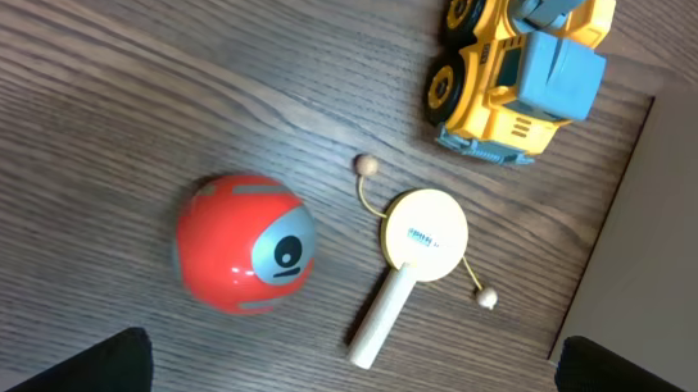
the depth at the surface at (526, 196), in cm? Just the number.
25.2

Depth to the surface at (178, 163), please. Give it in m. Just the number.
0.199

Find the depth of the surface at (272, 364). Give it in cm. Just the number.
22.0

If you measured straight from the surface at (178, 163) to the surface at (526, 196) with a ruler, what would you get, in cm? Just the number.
19.7

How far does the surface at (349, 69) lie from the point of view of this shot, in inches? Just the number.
8.5

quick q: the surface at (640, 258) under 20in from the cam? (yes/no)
Yes

